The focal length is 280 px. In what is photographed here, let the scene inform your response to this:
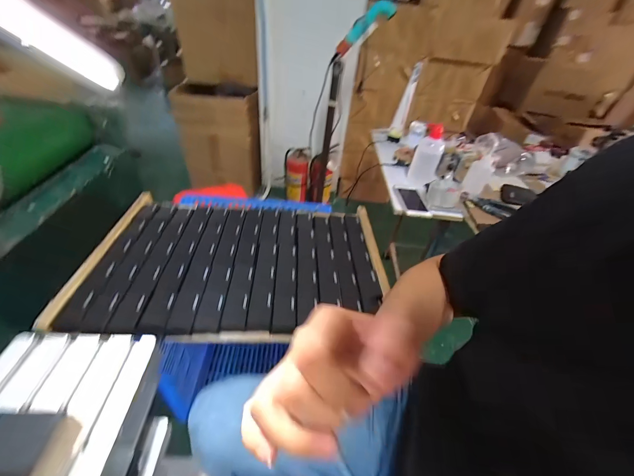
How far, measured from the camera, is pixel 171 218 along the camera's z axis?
0.677m

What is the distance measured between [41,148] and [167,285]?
0.838 meters

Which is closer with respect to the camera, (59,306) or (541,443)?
(541,443)

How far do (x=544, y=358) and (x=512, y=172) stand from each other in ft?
3.018

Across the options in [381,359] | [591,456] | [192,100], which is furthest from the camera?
[192,100]

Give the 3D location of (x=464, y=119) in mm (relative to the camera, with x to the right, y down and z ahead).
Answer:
(923, -742, 1751)

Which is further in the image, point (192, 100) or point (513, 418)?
point (192, 100)

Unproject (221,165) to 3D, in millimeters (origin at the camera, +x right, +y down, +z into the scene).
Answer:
(-636, -482, 1864)

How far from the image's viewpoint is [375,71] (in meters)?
1.417

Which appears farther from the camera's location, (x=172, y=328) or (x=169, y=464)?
(x=169, y=464)

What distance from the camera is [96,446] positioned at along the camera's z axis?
8.61 inches

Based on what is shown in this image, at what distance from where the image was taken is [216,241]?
62.9 cm

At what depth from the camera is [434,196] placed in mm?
806

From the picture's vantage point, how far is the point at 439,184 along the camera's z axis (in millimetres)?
839

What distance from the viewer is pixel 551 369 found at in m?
0.276

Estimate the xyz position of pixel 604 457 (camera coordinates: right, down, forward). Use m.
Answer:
(0.236, 0.181, 0.230)

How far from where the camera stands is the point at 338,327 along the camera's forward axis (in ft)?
0.620

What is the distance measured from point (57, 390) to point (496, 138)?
134.9cm

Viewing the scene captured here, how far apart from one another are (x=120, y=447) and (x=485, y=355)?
35.1cm

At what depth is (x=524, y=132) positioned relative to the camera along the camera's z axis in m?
1.838

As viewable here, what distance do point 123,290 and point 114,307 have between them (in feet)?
0.130

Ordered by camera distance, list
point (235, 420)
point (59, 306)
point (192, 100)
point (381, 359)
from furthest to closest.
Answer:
1. point (192, 100)
2. point (59, 306)
3. point (235, 420)
4. point (381, 359)

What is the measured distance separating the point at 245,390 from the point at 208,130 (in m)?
1.582
